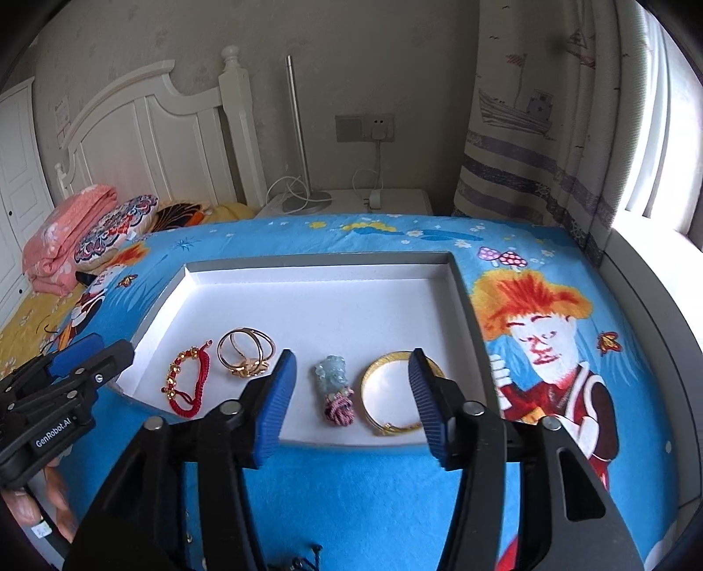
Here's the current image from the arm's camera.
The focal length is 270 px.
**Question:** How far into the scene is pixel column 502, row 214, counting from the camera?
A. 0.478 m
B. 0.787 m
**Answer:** A.

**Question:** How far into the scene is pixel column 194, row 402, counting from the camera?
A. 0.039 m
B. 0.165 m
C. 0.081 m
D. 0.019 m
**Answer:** B.

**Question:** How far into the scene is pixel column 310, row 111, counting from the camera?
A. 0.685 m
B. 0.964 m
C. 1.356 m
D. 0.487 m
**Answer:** A.

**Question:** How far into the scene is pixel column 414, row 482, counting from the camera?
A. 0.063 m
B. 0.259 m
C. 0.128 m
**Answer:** C.

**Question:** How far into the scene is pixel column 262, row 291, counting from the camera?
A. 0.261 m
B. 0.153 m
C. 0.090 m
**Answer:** A.

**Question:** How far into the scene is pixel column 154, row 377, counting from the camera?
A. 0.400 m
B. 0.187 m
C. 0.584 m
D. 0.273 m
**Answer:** B.

